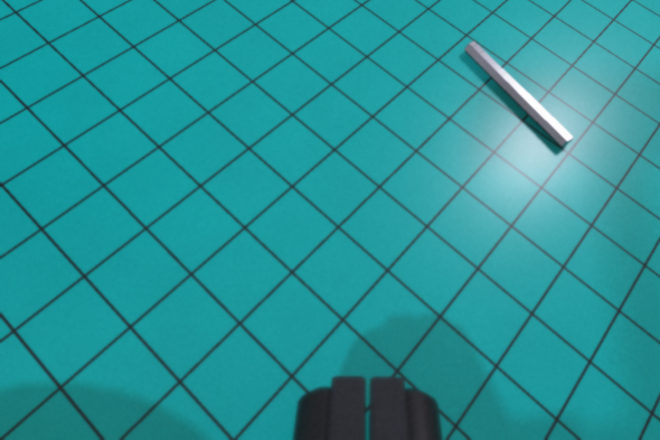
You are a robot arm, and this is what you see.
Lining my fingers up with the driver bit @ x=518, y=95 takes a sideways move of 0.05 m to the right.
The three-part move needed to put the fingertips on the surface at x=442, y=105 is 0.02 m to the right, 0.03 m up and 0.09 m forward.
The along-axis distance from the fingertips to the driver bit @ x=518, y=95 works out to 0.09 m.
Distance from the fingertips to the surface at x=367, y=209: 0.05 m.
